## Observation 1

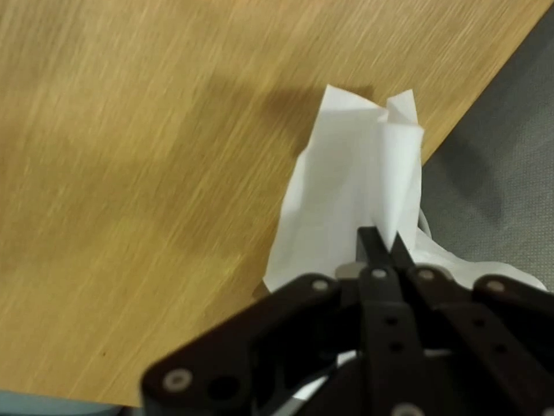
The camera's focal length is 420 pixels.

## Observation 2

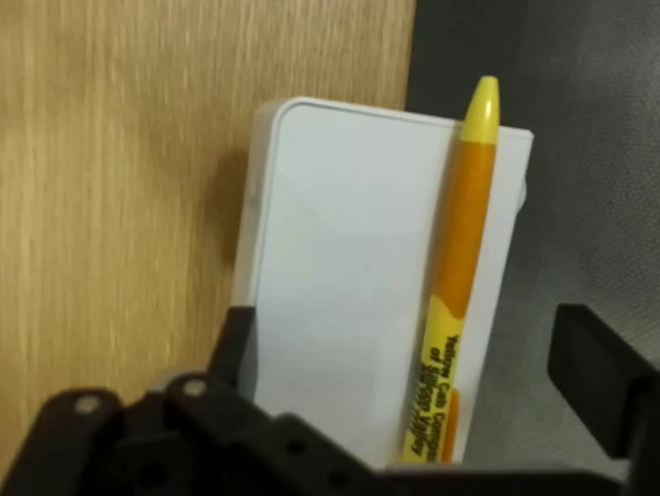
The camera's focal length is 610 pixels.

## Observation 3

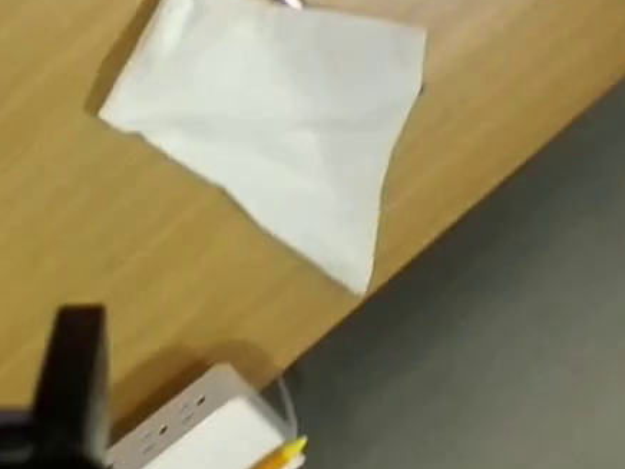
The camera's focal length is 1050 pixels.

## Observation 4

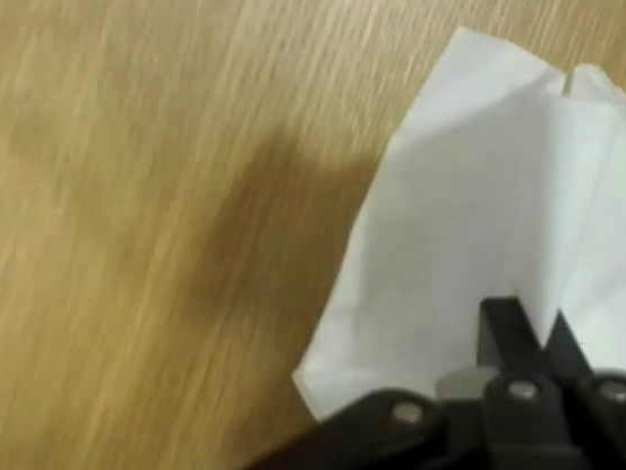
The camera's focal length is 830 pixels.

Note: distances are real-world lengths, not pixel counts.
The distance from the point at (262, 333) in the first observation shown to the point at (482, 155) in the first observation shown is 34.2 centimetres.
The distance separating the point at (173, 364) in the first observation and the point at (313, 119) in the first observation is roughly 21.2 centimetres.
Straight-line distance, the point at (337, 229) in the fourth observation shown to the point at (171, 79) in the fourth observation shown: 6.8 centimetres.
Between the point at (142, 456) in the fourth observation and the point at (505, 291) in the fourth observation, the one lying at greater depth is the point at (142, 456) in the fourth observation.
